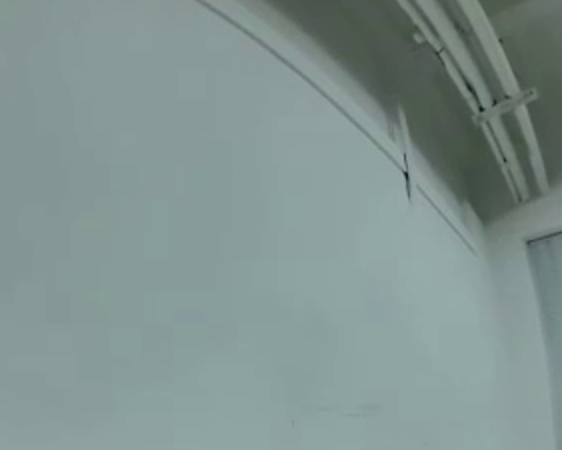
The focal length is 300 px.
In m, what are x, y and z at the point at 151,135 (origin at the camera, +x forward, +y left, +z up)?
(0.565, 0.235, 0.170)

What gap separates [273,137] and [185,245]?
395 mm

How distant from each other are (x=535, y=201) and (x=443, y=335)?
5.917 ft

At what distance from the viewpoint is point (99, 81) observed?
1.779ft

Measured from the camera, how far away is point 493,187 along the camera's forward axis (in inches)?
90.73

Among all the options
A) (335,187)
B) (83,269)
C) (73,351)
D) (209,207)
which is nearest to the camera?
(73,351)

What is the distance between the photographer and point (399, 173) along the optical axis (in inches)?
49.33

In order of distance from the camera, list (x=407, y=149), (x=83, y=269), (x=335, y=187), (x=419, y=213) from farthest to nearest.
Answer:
(x=407, y=149), (x=419, y=213), (x=335, y=187), (x=83, y=269)

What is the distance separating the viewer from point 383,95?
1639mm

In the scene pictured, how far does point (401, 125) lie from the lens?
151.7cm

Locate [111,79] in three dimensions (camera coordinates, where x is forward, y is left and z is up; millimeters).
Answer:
(561, 319, 288)

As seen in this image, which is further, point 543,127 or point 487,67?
point 543,127

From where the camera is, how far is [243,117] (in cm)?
74.5

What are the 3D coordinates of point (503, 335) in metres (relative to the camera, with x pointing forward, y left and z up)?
(1.649, -1.537, -0.679)

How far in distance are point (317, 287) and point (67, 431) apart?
527 mm

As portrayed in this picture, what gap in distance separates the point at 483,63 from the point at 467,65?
0.444 ft

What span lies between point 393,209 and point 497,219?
1.701 metres

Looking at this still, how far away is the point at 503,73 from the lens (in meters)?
1.359

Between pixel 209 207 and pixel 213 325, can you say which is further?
pixel 209 207

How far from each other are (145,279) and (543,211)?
2620 mm

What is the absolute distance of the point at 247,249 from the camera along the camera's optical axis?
586 mm

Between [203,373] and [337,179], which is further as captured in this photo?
[337,179]

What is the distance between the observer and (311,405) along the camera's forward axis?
0.508m
